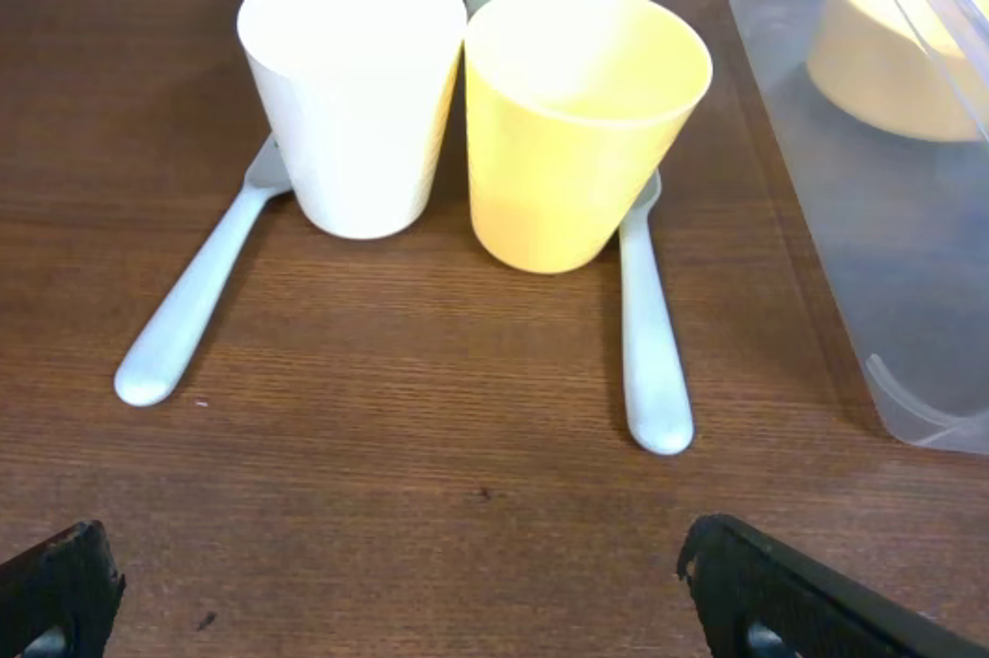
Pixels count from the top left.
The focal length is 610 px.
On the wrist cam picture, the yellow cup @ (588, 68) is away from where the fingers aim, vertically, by 64 mm up.
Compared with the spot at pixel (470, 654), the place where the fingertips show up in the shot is higher.
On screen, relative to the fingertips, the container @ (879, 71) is higher.
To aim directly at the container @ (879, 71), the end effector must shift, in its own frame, up.
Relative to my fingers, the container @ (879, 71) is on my right.
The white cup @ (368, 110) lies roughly 143 mm from the fingertips.
